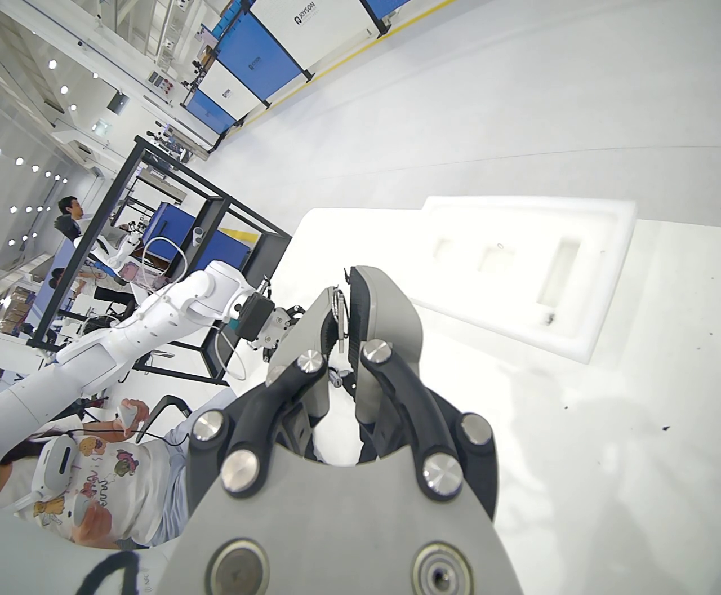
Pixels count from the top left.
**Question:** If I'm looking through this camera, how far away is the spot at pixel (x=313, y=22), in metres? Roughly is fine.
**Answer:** Around 2.76 m.

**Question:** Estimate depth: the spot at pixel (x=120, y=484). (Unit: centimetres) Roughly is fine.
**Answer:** Around 70 cm.

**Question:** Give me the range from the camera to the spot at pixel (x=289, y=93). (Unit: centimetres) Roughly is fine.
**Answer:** Around 372 cm.

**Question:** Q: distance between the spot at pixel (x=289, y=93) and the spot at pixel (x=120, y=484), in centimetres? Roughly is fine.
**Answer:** Around 447 cm.

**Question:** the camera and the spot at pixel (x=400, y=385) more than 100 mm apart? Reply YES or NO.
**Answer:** NO.

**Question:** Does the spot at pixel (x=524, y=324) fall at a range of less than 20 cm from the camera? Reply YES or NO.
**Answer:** NO.

